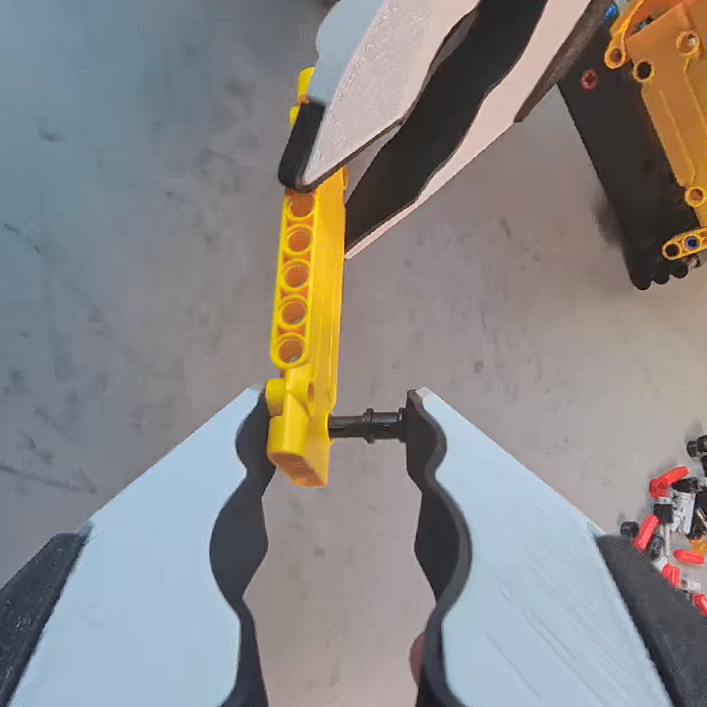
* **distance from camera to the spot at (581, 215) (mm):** 287
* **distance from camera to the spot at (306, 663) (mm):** 178
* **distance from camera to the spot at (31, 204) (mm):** 169
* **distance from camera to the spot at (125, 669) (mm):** 69
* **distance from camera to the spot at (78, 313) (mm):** 169
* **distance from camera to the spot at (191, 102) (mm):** 200
